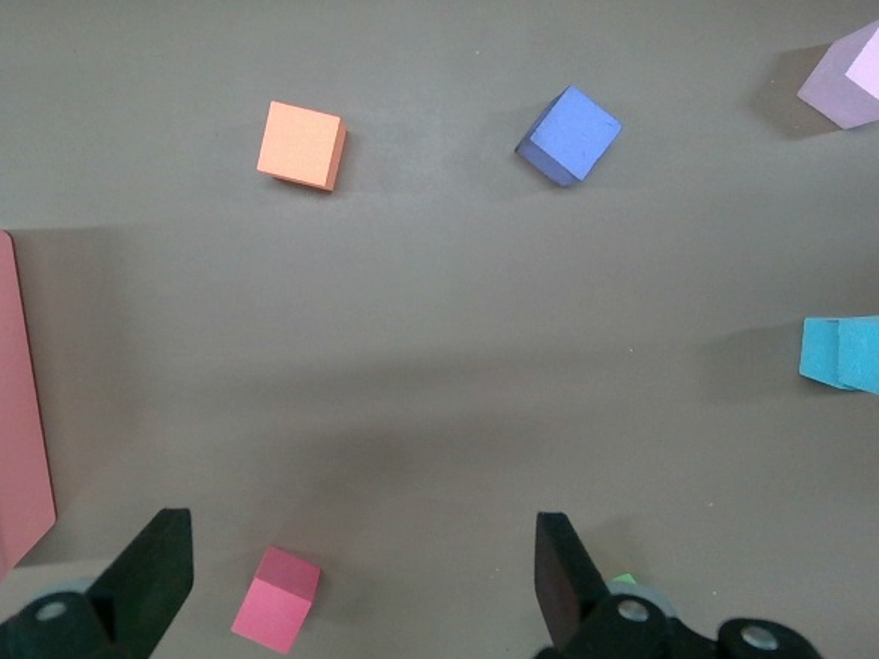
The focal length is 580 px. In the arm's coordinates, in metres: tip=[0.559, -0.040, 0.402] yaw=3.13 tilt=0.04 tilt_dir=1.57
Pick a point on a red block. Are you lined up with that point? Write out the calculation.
Red block: at (275, 605)
Where the gripper would land: (392, 313)
Error right in the picture: about -0.114 m
Error up in the picture: about -0.263 m
Picture right, in the arm's axes = (cos(yaw), sin(yaw)) = (cos(3.13), sin(3.13)) = (-1.000, 0.012)
Picture up, in the arm's axes = (-sin(yaw), cos(yaw)) = (-0.012, -1.000)
Move = error right * picture right + error up * picture up = -0.114 * (-1.000, 0.012) + (-0.263) * (-0.012, -1.000) = (0.117, 0.262) m
Goal = tip + move = (0.559, -0.040) + (0.117, 0.262) = (0.676, 0.222) m
Distance to move = sqrt(0.117^2 + 0.262^2) = 0.287 m
Lined up (within 0.02 m)? 0.287 >= 0.02, so no
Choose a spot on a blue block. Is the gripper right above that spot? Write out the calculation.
Blue block: at (573, 132)
Where the gripper would land: (392, 313)
Error right in the picture: about 0.158 m
Error up in the picture: about 0.162 m
Picture right, in the arm's axes = (cos(yaw), sin(yaw)) = (cos(3.13), sin(3.13)) = (-1.000, 0.012)
Picture up, in the arm's axes = (-sin(yaw), cos(yaw)) = (-0.012, -1.000)
Move = error right * picture right + error up * picture up = 0.158 * (-1.000, 0.012) + 0.162 * (-0.012, -1.000) = (-0.160, -0.160) m
Goal = tip + move = (0.559, -0.040) + (-0.160, -0.160) = (0.399, -0.200) m
Distance to move = sqrt((-0.160)^2 + (-0.160)^2) = 0.226 m
Lined up (within 0.02 m)? 0.226 >= 0.02, so no
